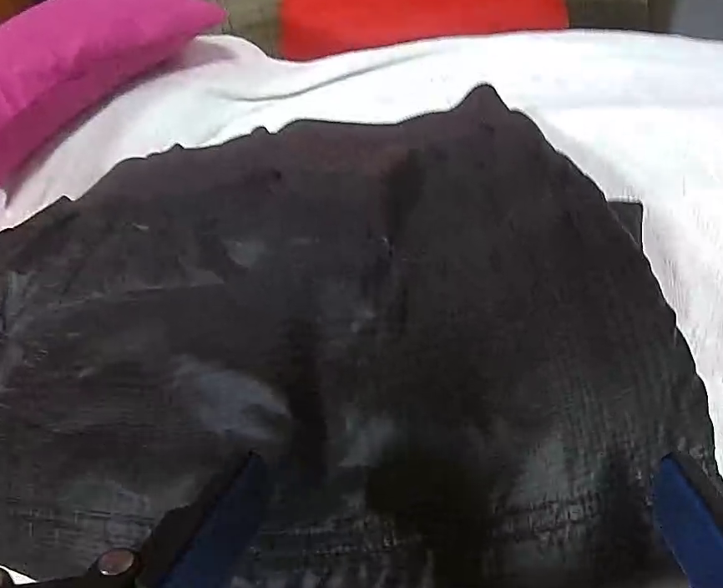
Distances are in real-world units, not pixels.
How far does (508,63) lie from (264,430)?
43.4 centimetres

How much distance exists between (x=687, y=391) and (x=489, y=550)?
8.1 cm

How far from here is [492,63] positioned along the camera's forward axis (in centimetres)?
46.5

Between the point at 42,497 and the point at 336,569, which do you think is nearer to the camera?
the point at 336,569

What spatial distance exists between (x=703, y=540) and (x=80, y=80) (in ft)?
1.849

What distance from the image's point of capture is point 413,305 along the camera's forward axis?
0.622 ft

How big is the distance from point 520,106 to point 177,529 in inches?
15.61

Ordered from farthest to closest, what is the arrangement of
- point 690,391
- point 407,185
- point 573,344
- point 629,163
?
point 629,163, point 407,185, point 573,344, point 690,391

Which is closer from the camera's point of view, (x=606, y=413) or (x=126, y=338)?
(x=606, y=413)

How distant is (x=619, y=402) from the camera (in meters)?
0.139

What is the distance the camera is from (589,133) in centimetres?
33.1

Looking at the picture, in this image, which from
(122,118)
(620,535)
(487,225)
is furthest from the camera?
(122,118)

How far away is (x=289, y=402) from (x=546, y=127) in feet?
0.948

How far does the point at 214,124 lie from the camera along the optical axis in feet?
1.616

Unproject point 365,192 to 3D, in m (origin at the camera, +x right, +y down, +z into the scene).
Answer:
(0.001, -0.049, 0.244)

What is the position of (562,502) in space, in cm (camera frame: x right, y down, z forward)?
(5.4, 5.8, 12.5)

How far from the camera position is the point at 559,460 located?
133 mm

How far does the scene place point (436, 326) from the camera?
180mm

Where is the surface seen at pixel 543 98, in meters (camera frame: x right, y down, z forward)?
(0.148, -0.167, 0.390)

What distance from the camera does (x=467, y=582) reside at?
12.2 cm

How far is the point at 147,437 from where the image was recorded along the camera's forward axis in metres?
0.177

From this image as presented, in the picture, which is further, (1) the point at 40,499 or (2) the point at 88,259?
(2) the point at 88,259

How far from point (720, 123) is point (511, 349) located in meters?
0.308
